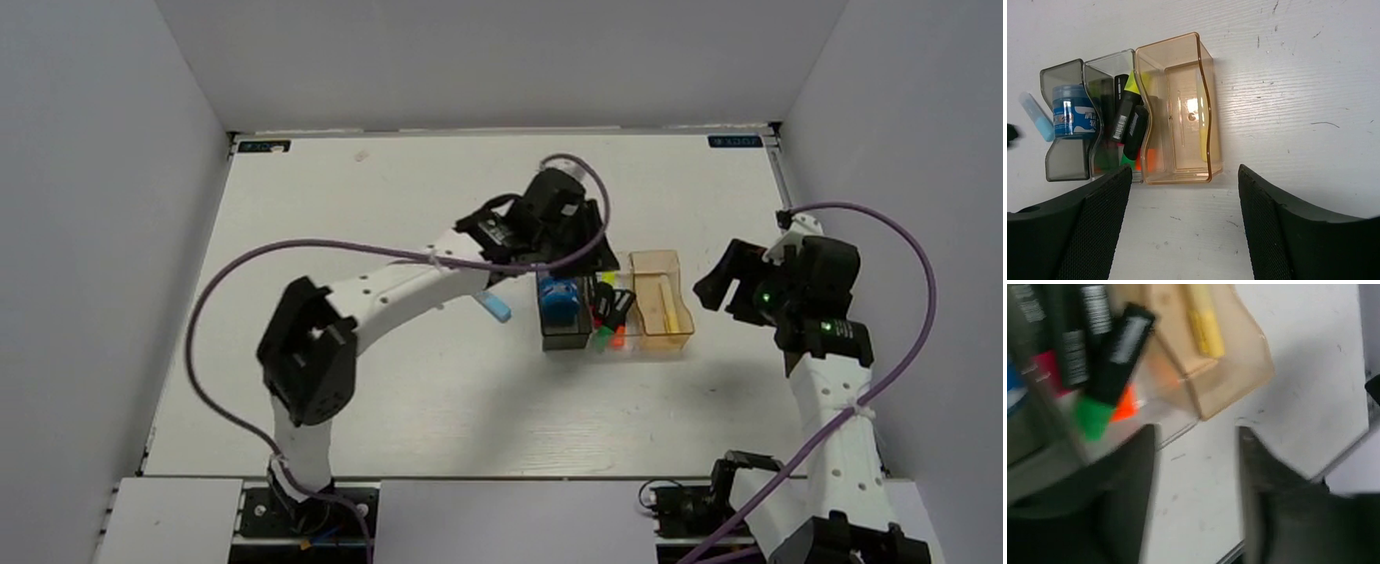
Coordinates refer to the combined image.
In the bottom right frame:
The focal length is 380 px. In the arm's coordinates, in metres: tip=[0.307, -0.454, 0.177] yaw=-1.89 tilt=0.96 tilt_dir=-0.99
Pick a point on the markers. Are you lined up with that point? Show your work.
Markers: at (1067, 319)
Spot straight below the gripper: (1074, 388)
Error right in the image ~ 0.000 m
Error up in the image ~ 0.043 m
Image right, in the arm's axes = (cos(yaw), sin(yaw)) = (cos(-1.89), sin(-1.89)) = (-0.314, -0.949)
Image up, in the arm's axes = (-sin(yaw), cos(yaw)) = (0.949, -0.314)
Move = error right * image right + error up * image up = 0.000 * (-0.314, -0.949) + 0.043 * (0.949, -0.314) = (0.041, -0.014) m
New position = tip + move = (0.307, -0.454) + (0.041, -0.014) = (0.348, -0.468) m
Length of the move = sqrt(0.041**2 + (-0.014)**2) = 0.043 m
Lined up (within 0.02 m)? 0.043 >= 0.02, so no
